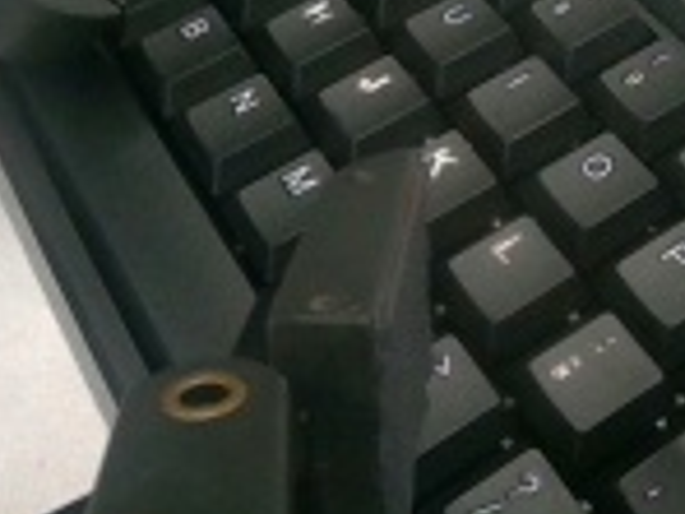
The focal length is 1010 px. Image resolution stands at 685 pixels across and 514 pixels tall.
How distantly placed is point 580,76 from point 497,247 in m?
0.036

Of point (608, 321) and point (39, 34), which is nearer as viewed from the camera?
point (608, 321)

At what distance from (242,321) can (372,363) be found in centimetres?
7.0

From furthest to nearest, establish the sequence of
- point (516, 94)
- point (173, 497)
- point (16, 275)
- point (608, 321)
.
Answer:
point (16, 275) > point (516, 94) > point (608, 321) > point (173, 497)

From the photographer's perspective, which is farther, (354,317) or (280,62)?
(280,62)

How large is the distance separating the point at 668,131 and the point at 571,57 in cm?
2.0

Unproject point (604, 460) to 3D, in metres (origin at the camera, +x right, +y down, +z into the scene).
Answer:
(0.033, 0.026, 0.127)

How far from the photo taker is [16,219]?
182 millimetres

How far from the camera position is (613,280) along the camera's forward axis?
0.448 feet

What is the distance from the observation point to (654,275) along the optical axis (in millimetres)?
135

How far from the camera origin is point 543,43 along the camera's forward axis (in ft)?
0.530

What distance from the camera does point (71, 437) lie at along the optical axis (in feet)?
0.524

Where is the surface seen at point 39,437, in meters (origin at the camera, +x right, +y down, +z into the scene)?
(-0.044, 0.026, 0.161)

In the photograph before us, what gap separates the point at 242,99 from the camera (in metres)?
0.163

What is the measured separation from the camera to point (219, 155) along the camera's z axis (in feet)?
0.519

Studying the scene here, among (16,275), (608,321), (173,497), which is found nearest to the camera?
(173,497)

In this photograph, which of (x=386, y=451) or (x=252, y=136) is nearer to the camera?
(x=386, y=451)

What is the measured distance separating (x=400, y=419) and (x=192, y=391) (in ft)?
0.053

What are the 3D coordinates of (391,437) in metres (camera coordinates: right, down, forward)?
(0.004, 0.013, 0.076)

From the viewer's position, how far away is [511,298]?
0.137m

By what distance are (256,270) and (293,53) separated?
0.038m

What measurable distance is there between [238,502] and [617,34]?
120 mm

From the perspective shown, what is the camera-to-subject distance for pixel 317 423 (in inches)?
2.95
